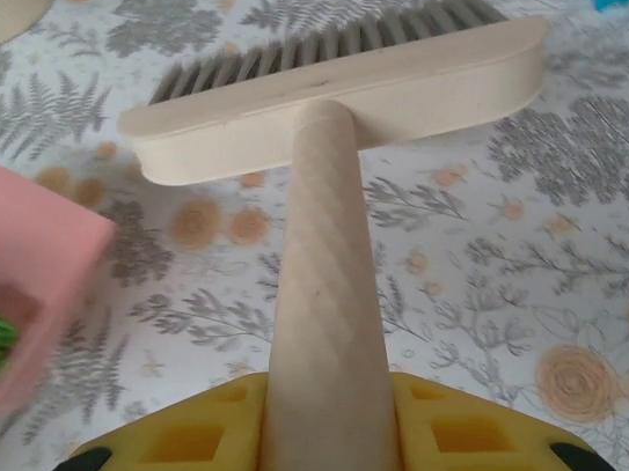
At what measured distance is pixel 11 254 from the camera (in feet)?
0.87

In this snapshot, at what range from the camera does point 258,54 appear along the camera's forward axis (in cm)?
18.4

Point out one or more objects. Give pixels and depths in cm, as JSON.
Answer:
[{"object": "brush", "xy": [331, 96], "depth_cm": 14.4}]

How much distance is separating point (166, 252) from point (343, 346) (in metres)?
0.27

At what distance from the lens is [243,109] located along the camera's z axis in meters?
0.15

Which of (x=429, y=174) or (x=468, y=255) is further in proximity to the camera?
(x=429, y=174)

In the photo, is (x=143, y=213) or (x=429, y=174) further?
(x=143, y=213)

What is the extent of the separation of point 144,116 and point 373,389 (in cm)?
13.3

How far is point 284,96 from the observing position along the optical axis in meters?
0.15

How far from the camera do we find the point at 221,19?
1.326 feet

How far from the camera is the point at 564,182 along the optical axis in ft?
0.92

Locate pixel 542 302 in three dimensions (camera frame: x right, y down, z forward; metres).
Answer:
(0.132, 0.039, 0.258)

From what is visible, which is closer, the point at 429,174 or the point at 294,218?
the point at 294,218

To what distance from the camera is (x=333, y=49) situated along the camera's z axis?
0.577 ft

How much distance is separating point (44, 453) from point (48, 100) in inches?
11.93

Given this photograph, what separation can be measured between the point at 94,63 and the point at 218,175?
1.117ft

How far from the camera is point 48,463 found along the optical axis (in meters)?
0.29

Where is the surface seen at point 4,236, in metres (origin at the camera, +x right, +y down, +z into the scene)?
(-0.183, 0.001, 0.268)
